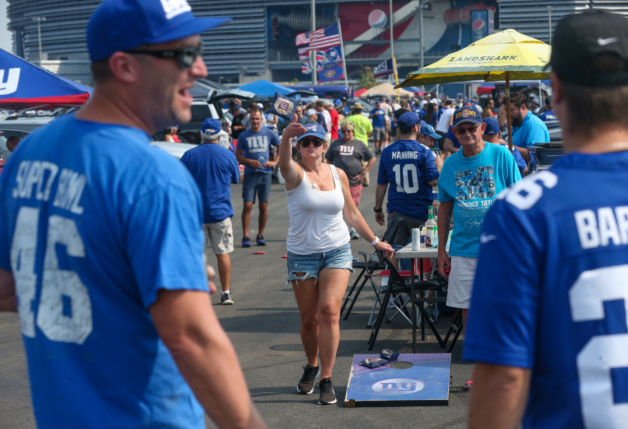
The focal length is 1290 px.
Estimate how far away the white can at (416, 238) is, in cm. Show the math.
Endpoints: (415, 228), (415, 250)
Real span ≈ 21.5 cm
Span in the image = 250 − 228 = 22 px
Distance = focal length × real span / span in the image = 1290 × 21.5 / 22 = 1260.7 cm
